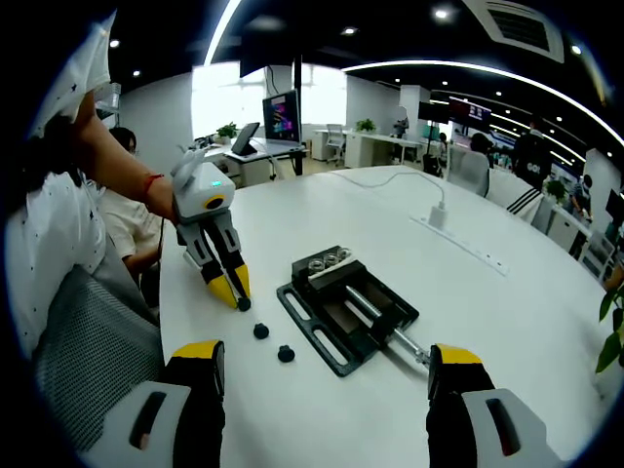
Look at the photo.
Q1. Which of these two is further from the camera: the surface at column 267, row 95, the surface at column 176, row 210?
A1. the surface at column 267, row 95

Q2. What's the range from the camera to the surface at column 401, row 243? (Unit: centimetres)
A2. roughly 39.9 centimeters

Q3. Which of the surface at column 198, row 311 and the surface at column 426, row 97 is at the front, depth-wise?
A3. the surface at column 198, row 311

